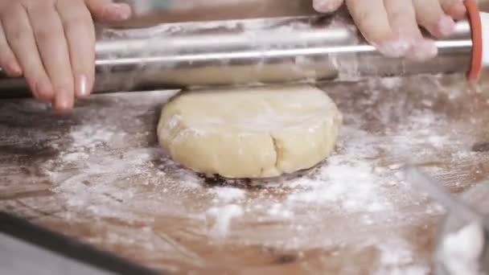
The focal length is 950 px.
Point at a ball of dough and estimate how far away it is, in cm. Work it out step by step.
Location: (249, 130)
Edge pixels: (158, 133), (339, 125)
Span in pixels = √((339 − 158)² + (133 − 125)²) = 181 px
True span ≈ 13.0 cm
Depth = focal length × true span / span in pixels = 950 × 13.0 / 181 = 68.2 cm
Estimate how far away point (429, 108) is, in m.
0.782
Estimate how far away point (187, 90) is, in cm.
73.0
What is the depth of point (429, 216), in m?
0.642
